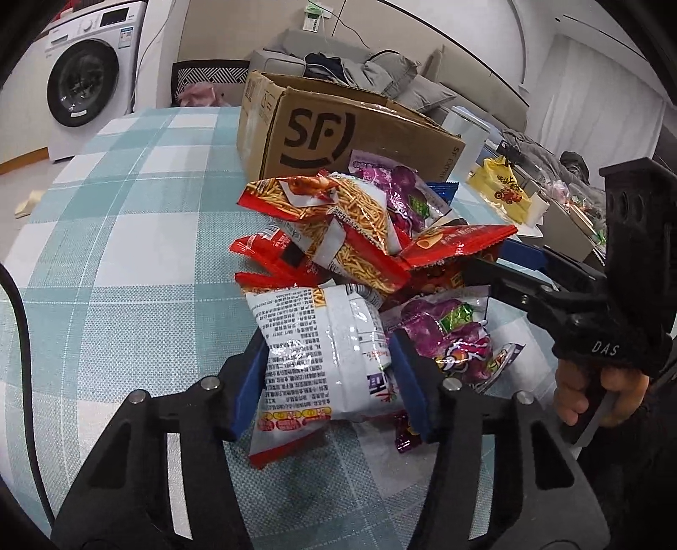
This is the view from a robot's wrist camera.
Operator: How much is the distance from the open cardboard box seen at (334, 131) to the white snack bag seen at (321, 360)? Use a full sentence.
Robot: The white snack bag seen at (321, 360) lies at a distance from the open cardboard box seen at (334, 131) of about 0.154 metres.
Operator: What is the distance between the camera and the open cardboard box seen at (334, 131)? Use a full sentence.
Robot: The scene depth at the open cardboard box seen at (334, 131) is 0.172 metres.
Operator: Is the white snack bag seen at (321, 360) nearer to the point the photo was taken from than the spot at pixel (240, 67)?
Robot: yes
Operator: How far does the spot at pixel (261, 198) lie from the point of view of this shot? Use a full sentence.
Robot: From the viewpoint of this photo, the spot at pixel (261, 198) is 0.122 metres away.
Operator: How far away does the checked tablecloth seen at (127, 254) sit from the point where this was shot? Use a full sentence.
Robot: Along the camera's viewing axis, the checked tablecloth seen at (127, 254) is 0.143 metres out.
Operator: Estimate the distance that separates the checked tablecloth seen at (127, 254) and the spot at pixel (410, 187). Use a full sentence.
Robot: The spot at pixel (410, 187) lies at a distance from the checked tablecloth seen at (127, 254) of about 0.220 metres.
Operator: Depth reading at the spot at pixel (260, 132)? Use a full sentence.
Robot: From where the picture was taken, the spot at pixel (260, 132) is about 0.184 metres away.
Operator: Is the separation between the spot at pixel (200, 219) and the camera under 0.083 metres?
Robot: no
